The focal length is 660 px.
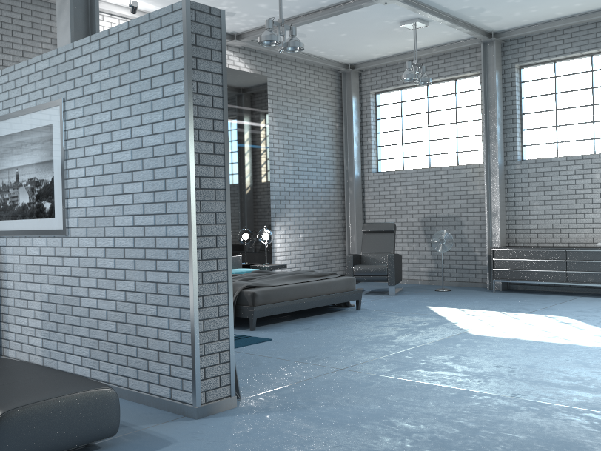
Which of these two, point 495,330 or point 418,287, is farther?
point 418,287

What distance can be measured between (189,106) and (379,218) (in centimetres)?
829

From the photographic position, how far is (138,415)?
4066 millimetres

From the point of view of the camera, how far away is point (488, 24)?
9656 millimetres

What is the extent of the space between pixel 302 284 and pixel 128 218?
143 inches

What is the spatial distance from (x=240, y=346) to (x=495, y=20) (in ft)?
20.6

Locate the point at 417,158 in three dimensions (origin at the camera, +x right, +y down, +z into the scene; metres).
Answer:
(2.07, -1.18, 11.58)

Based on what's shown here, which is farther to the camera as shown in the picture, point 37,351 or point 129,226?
point 37,351

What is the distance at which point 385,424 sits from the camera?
3.70 metres

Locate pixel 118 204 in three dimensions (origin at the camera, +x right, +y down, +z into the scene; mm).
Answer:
(-1226, -140, 4457)

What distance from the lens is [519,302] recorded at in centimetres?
864

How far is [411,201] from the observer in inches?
451

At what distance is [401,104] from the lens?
11.8 meters

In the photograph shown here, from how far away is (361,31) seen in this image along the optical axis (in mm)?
9891

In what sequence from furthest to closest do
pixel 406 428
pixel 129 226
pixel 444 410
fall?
1. pixel 129 226
2. pixel 444 410
3. pixel 406 428

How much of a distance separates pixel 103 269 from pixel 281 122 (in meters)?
6.78

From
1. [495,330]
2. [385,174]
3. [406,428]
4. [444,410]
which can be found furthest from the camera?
[385,174]

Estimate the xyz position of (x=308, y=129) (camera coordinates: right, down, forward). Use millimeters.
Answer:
(138, -1683, 11470)

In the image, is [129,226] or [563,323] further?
[563,323]

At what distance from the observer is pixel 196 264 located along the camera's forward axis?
3.94 metres

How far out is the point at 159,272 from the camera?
4158 millimetres

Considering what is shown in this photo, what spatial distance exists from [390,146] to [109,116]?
805cm

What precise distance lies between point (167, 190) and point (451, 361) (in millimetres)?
2681
